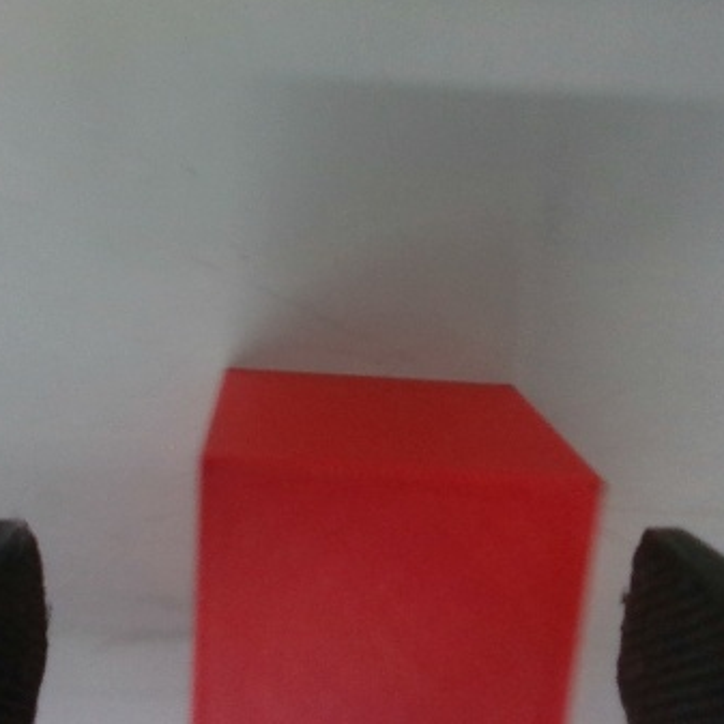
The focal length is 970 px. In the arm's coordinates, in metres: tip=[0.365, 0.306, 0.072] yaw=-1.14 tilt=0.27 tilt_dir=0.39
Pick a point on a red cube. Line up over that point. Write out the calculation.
Red cube: at (398, 542)
Where the gripper would land: (325, 604)
Gap right in the picture ~ 0.008 m
Gap up in the picture ~ 0.008 m
Picture right, in the arm's axes = (cos(yaw), sin(yaw)) = (cos(-1.14), sin(-1.14)) = (0.418, -0.909)
Picture up, in the arm's axes = (-sin(yaw), cos(yaw)) = (0.909, 0.418)
Move = gap right * picture right + gap up * picture up = 0.008 * (0.418, -0.909) + 0.008 * (0.909, 0.418) = (0.011, -0.004) m
Target = tip + move = (0.365, 0.306) + (0.011, -0.004) = (0.376, 0.302) m
Distance to move = sqrt(0.011**2 + (-0.004)**2) = 0.012 m
Already lined up (within 0.02 m)? 0.012 < 0.02, so yes
